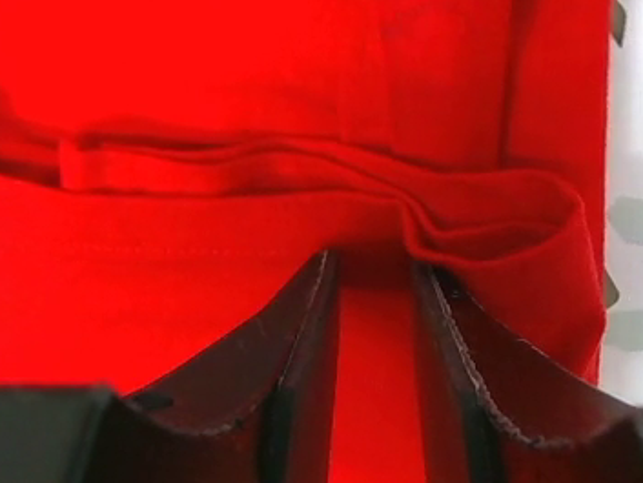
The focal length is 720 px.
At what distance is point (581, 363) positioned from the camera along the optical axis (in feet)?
0.458

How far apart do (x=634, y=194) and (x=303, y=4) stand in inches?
2.89

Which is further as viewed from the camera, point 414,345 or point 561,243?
point 414,345

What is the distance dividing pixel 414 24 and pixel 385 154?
0.085ft

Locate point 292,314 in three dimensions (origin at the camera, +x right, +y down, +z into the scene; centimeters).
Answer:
(-0.4, 1.1, 10.9)

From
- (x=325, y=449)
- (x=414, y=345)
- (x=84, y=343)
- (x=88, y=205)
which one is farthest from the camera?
(x=84, y=343)

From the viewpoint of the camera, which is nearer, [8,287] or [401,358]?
[401,358]

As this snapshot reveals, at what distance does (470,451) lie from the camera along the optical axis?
6.5cm

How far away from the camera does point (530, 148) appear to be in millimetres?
129

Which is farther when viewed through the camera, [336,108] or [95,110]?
[95,110]

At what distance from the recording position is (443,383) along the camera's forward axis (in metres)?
0.089

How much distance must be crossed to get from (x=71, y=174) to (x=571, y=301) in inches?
4.49

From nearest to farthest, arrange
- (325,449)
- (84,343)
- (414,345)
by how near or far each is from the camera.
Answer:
(325,449)
(414,345)
(84,343)

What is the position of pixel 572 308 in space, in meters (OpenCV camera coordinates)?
(0.047, 0.013, 0.133)

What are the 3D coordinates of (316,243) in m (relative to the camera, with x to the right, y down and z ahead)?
(-0.001, 0.000, 0.154)

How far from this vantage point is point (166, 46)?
0.498 feet

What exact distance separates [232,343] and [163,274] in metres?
0.081

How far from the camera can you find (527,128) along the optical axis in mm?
128

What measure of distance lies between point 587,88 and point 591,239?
1.16 inches

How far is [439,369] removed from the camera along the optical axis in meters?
0.095

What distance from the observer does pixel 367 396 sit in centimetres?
16.5

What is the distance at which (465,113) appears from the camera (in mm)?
131

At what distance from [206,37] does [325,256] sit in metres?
0.051
